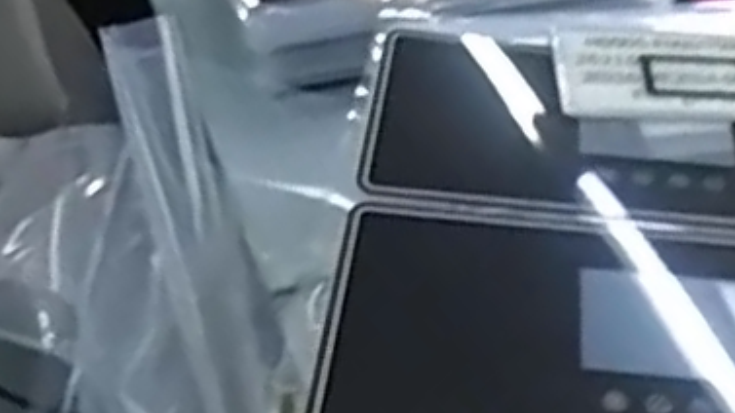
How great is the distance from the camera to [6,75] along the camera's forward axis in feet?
3.170

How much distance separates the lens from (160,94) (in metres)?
0.630

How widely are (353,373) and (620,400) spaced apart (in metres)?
0.228

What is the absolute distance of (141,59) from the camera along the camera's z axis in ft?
2.060

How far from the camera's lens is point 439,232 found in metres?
0.637

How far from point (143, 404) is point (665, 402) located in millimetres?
266

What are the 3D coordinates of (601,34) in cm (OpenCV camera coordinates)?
(13.0, -9.6, 64.6)

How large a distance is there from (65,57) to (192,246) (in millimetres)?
361

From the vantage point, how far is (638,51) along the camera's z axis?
2.081 ft

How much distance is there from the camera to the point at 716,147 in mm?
586

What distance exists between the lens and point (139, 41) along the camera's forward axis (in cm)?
63.0

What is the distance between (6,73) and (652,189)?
587 mm

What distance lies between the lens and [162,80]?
632 millimetres

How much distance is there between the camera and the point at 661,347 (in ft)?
1.674

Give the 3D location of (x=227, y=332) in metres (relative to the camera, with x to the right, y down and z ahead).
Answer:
(-0.074, 0.067, 0.663)

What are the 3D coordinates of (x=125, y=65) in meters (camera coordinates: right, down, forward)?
(-0.123, -0.073, 0.629)
